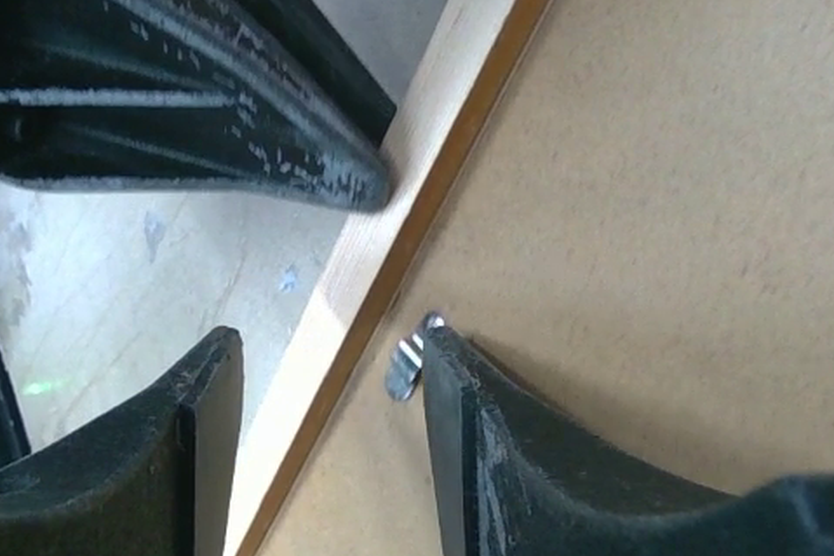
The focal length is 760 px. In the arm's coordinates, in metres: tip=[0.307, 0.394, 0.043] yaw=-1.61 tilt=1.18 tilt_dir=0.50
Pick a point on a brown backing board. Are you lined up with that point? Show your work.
Brown backing board: at (744, 243)
Where the gripper would land if lowered vertically: (408, 335)
Error right in the image ≈ 0.069 m
Error up in the image ≈ 0.018 m
Image right, in the arm's axes = (cos(yaw), sin(yaw)) = (cos(-1.61), sin(-1.61)) = (-0.039, -0.999)
Image up, in the arm's axes = (-sin(yaw), cos(yaw)) = (0.999, -0.039)
Move = error right × image right + error up × image up = 0.069 × (-0.039, -0.999) + 0.018 × (0.999, -0.039) = (0.015, -0.070) m
New position = tip + move = (0.307, 0.394) + (0.015, -0.070) = (0.322, 0.324) m
Distance to move = √(0.015² + (-0.070)²) = 0.072 m
Lined up (within 0.02 m)? 0.072 ≥ 0.02, so no
